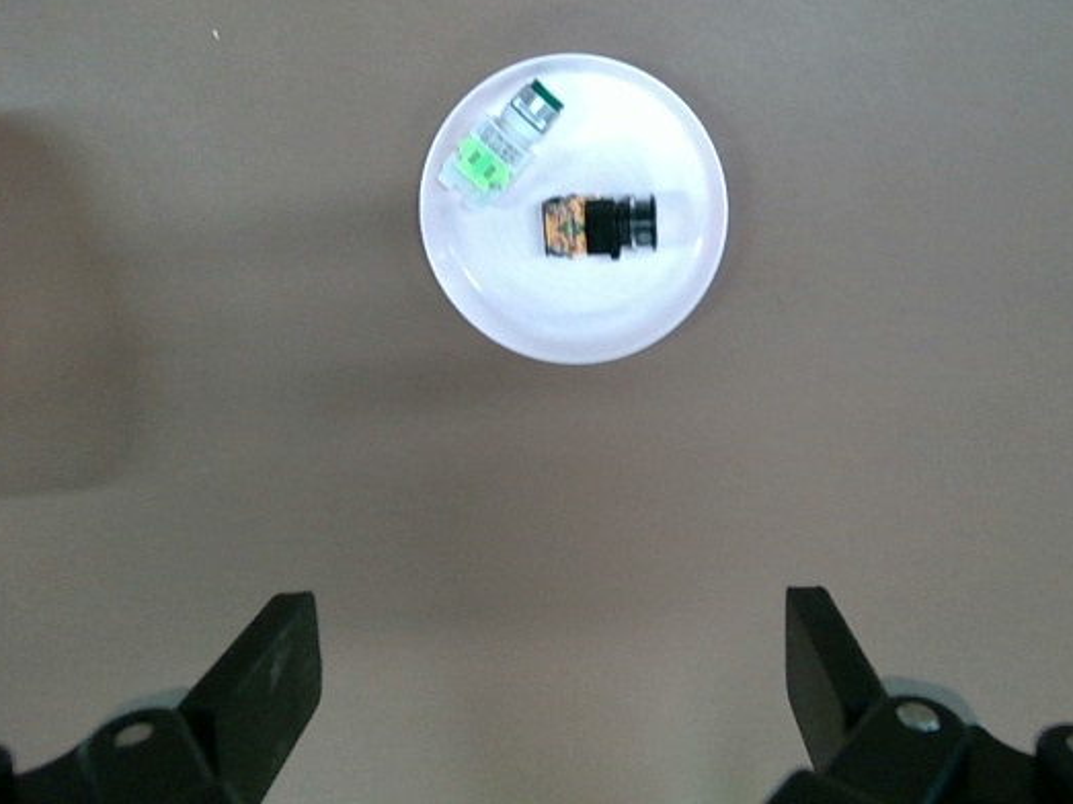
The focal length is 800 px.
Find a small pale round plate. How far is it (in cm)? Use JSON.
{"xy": [581, 314], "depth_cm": 50.7}
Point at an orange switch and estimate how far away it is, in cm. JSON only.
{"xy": [600, 226], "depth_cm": 46.6}
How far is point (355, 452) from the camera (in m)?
0.538
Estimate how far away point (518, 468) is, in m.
0.537
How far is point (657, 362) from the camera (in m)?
0.514
